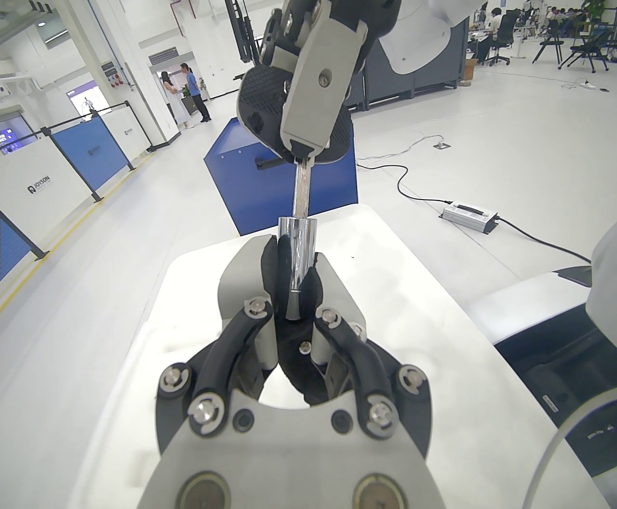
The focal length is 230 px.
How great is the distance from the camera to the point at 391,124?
307.4 centimetres

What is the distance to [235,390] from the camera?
0.07 metres

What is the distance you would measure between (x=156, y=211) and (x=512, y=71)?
6.54 meters

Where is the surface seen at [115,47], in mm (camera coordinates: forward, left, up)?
(3991, 3437, 4063)

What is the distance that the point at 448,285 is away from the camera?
111.0cm

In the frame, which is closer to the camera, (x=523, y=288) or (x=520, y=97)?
(x=523, y=288)

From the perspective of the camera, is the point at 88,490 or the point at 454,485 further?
the point at 88,490

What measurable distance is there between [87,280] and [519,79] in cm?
656.1

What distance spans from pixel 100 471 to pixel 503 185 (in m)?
2.35

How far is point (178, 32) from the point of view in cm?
512.8

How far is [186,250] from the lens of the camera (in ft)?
6.19

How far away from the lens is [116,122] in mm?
4276

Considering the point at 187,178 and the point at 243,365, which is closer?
the point at 243,365

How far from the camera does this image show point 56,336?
1466mm

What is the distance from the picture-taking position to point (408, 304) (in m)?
0.39

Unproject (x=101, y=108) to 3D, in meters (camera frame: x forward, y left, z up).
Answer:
(4.184, 3.755, 2.926)

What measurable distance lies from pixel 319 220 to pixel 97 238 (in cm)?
299.2
